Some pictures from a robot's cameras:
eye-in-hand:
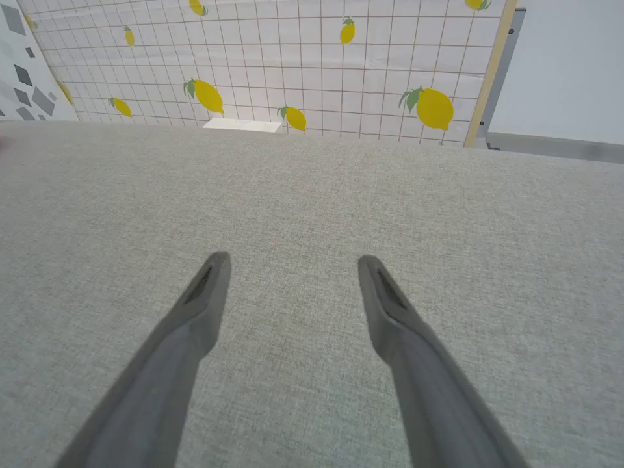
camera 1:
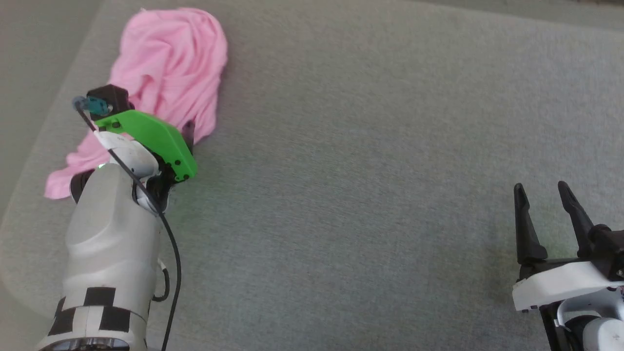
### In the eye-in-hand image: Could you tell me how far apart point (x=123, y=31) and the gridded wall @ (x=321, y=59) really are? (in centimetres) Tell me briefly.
Somewhere around 54 centimeters.

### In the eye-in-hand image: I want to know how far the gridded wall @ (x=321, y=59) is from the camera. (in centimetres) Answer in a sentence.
Its depth is about 72 centimeters.

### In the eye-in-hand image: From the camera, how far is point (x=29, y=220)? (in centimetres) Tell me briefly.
23 centimeters, roughly.

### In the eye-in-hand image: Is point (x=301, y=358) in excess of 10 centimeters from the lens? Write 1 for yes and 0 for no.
1

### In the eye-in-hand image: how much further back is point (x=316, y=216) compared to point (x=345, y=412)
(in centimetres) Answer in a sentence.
I'd say 9 centimeters.

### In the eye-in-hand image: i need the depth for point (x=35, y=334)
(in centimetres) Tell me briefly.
Somewhere near 16 centimeters.

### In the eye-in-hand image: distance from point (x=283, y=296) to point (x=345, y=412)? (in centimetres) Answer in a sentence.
That's roughly 6 centimeters.

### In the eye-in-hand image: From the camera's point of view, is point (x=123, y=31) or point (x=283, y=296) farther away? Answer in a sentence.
Point (x=123, y=31) is further away.

